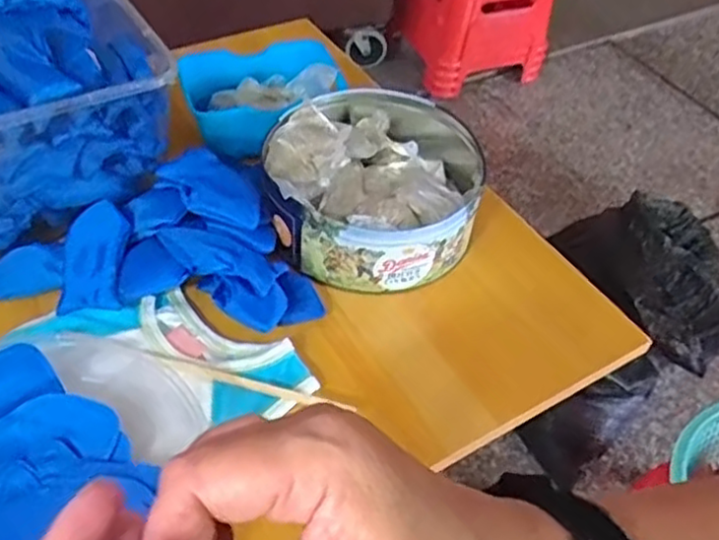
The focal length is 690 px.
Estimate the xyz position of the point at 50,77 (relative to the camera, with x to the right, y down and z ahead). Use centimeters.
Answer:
(-22.6, -14.1, 50.7)

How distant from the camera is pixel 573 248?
3.136 feet

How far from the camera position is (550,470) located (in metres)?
0.989

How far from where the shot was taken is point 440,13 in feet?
4.734

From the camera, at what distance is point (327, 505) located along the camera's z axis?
0.201 m

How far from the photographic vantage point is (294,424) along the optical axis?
21.1cm

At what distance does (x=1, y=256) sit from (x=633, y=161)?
124.9cm

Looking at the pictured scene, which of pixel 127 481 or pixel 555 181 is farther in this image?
pixel 555 181

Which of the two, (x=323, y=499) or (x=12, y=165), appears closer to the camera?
(x=323, y=499)

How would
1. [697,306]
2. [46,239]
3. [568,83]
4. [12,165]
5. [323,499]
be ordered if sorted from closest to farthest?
[323,499], [12,165], [46,239], [697,306], [568,83]

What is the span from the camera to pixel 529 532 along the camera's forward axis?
0.229 meters

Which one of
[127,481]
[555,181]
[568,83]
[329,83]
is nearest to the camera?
[127,481]

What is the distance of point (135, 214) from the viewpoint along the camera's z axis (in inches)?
22.85

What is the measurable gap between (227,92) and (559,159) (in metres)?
0.929

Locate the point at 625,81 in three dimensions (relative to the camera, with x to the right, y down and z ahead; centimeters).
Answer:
(61.6, -43.6, 160.2)

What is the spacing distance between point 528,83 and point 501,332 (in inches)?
45.66

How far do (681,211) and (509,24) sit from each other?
2.035 ft

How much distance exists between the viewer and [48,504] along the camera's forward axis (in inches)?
16.69

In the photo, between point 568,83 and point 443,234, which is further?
point 568,83

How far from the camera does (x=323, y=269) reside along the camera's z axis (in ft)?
1.856

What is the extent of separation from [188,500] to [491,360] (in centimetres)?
37.3

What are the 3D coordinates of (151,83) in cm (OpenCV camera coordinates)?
(-15.9, -14.2, 52.8)

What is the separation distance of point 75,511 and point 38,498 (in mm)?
224
